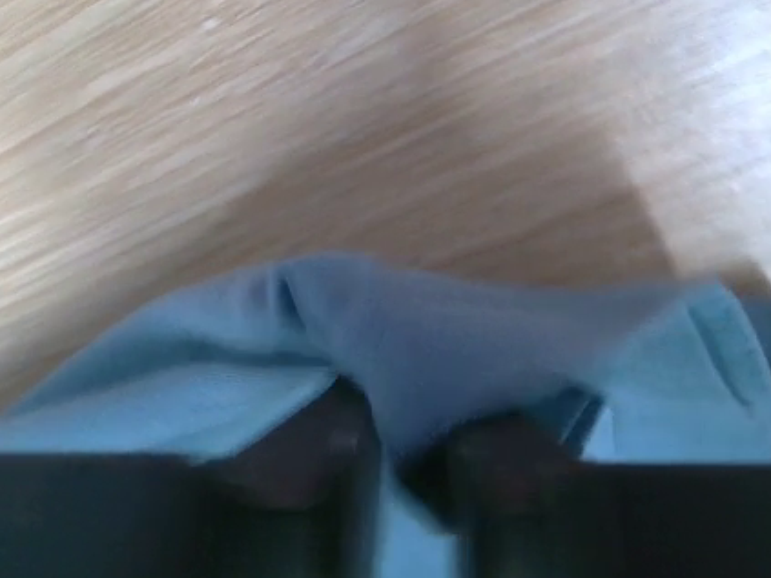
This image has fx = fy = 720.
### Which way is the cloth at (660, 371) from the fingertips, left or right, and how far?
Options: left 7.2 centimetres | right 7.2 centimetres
right 7.2 centimetres

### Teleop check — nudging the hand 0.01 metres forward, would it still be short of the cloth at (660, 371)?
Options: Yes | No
Yes

